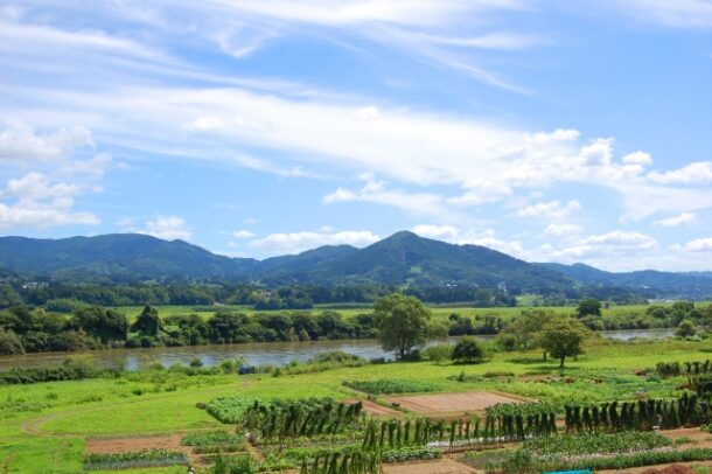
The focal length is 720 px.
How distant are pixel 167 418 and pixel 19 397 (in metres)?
17.3

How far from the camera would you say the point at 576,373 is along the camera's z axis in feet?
209

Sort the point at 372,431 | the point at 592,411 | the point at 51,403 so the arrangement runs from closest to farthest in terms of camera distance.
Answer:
the point at 372,431
the point at 592,411
the point at 51,403

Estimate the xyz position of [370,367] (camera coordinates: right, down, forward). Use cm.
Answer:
(154, 1376, 7600)

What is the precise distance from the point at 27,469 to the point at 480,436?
2113 cm

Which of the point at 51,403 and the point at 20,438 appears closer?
the point at 20,438

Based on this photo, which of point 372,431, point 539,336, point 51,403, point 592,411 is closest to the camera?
point 372,431

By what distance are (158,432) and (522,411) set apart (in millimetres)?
20702

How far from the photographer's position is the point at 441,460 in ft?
105

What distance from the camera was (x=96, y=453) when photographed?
33.1 metres

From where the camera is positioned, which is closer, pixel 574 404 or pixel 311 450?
pixel 311 450

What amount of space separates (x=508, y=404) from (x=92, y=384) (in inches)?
1479

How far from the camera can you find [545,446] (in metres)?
33.2

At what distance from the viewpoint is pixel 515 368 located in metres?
69.8

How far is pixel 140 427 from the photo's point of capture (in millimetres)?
40750

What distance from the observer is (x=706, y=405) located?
40.2 m

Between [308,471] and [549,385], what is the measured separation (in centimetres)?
3051

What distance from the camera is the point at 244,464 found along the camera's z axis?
28078mm

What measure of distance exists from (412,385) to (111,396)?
23315 mm

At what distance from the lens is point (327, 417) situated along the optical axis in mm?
37781

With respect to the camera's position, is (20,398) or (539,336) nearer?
(20,398)

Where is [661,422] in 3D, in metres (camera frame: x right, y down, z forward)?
(16.51, 10.01, 38.88)

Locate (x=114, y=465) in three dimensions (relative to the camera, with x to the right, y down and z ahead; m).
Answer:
(-10.41, 9.86, 31.05)
